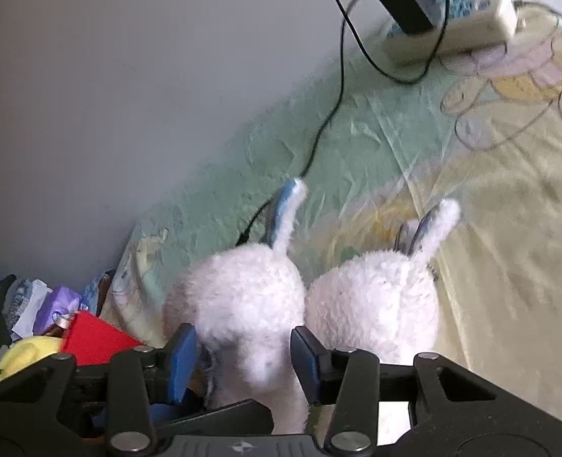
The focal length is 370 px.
In this picture, how far from the camera is point (x=388, y=274)?
roughly 0.166 m

How far is the fluffy white plush rabbit at (x=248, y=311) from where the picture was taken?
roughly 0.131 m

Which one is more in the foreground, the pale green bedsheet at (x=521, y=225) or point (x=442, y=140)?
the pale green bedsheet at (x=521, y=225)

is point (x=369, y=62) closer than 0.2 m to the camera
Yes or no?
no

Depth to point (x=46, y=380), please.
roughly 0.070 m

